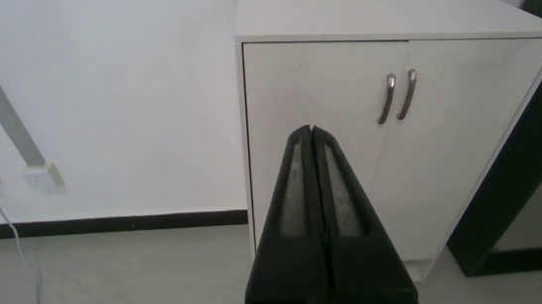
Q1. please estimate depth for the point at column 139, row 114
In inches, please. Reply in plain English.
A1. Estimated at 32.5 inches.

Q2. What's the camera's distance to the white cabinet seen at column 395, row 117, in inches? Reply in plain English.
A2. The white cabinet seen at column 395, row 117 sits about 21.5 inches away.

Q3. How far is it from the point at column 139, row 114 over to the white cabinet seen at column 395, row 117, in inches? Reply in plain English.
A3. I'd say 24.2 inches.

Q4. The point at column 19, row 298 is how far from the camera, in inches? Reply in plain English.
A4. Somewhere near 37.8 inches.

Q5. Estimate depth: the point at column 52, row 231. In inches, please. Reply in plain English.
A5. 42.4 inches, roughly.

Q6. Estimate depth: the point at column 63, row 272. In inches, please. Reply in plain English.
A6. About 39.8 inches.

Q7. In three-dimensional space, how far apart are the point at column 63, row 272 and the point at column 52, row 231, in inches? Reply in plain English.
A7. That's roughly 6.0 inches.

